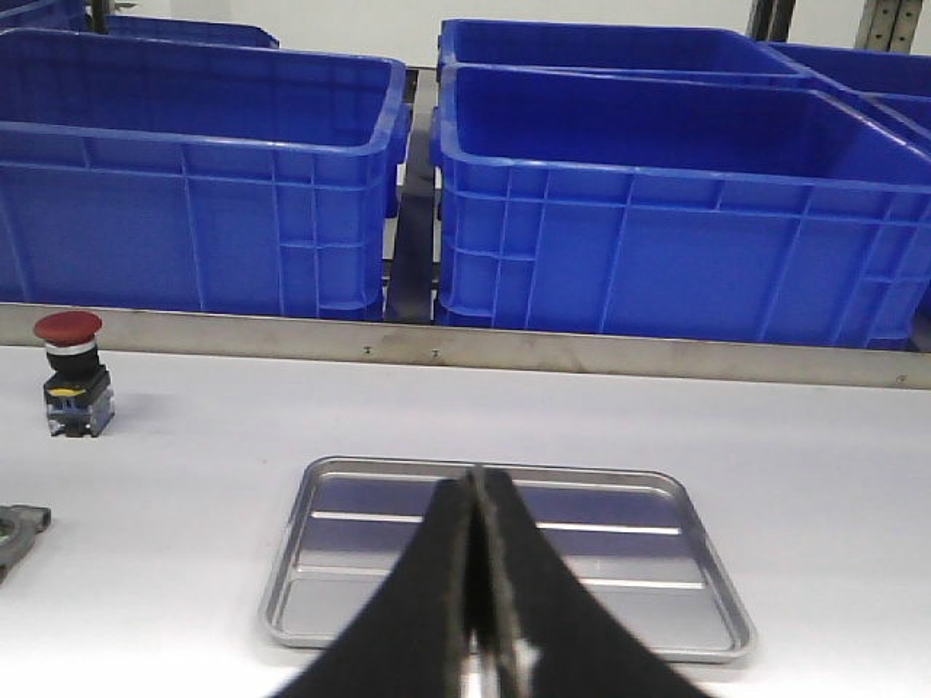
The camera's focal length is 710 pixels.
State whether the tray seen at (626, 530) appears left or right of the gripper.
Right
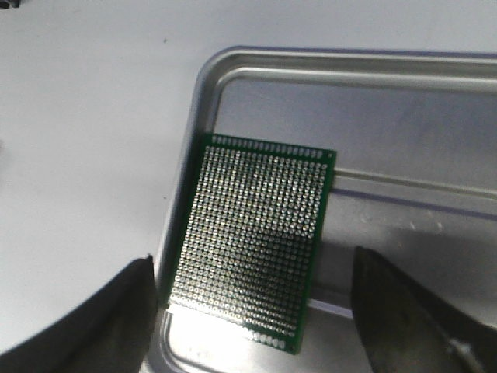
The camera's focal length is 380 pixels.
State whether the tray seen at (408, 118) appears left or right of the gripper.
Right
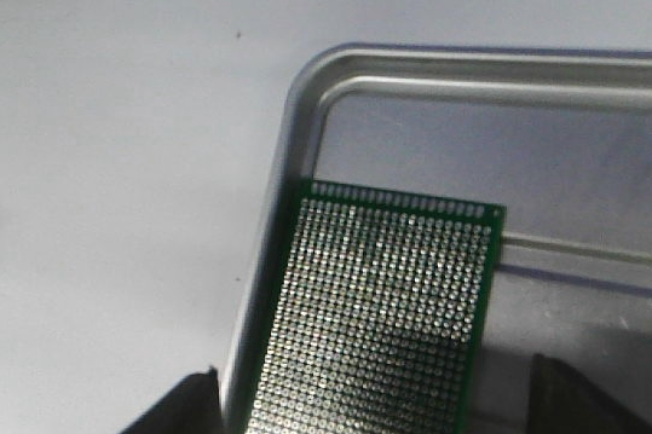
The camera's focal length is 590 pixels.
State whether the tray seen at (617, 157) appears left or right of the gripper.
Right
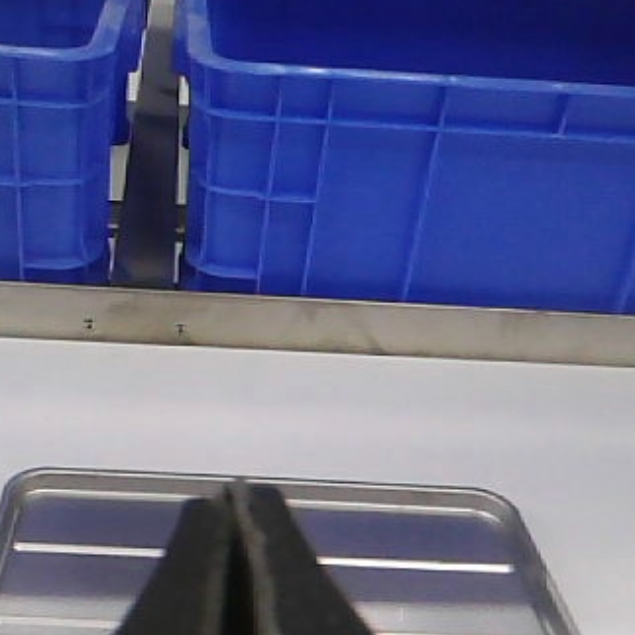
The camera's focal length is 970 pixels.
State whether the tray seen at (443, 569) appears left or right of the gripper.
Right
